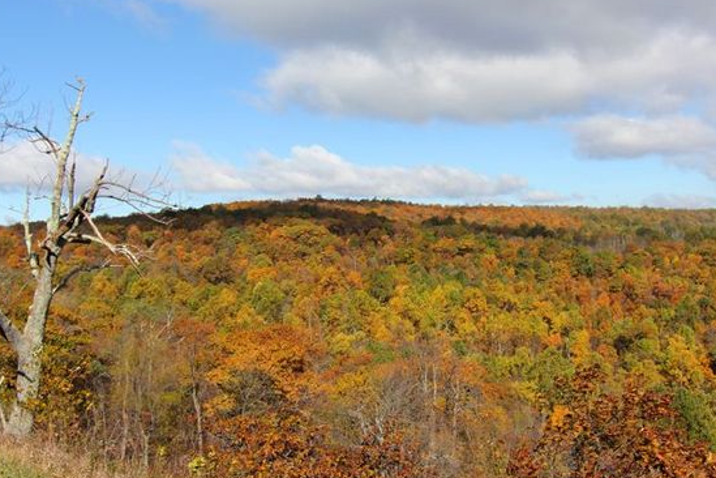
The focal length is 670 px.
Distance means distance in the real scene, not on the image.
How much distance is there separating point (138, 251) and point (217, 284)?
6984 centimetres

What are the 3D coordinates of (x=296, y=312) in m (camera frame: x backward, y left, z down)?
(-69.61, 6.32, 7.70)

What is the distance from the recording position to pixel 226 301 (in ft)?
223

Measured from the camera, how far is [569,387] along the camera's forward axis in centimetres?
1042

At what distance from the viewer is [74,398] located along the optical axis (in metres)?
10.2

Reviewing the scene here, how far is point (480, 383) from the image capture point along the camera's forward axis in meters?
52.2

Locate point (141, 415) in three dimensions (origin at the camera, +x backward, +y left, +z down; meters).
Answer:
(-38.09, 12.24, 10.05)

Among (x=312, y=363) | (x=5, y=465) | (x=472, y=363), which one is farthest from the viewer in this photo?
(x=472, y=363)

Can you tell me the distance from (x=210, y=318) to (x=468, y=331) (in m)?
30.2

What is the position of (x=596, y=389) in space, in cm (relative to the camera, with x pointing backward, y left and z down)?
(-1061, -385, 244)

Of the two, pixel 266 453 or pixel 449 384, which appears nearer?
pixel 266 453

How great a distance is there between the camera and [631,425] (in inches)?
359

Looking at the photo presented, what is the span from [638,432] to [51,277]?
8.47 m

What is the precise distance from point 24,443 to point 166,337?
140 feet

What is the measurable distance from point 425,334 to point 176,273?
30388 mm

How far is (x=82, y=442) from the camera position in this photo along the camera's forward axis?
31.6 feet

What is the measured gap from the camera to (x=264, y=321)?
2379 inches

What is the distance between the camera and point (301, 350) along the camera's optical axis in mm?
44605

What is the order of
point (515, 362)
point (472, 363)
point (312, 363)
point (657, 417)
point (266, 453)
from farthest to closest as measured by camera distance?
point (515, 362)
point (472, 363)
point (312, 363)
point (266, 453)
point (657, 417)

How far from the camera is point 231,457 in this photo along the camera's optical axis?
10.8 meters

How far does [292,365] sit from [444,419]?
10.5 meters

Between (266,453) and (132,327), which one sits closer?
(266,453)

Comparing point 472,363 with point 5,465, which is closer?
point 5,465
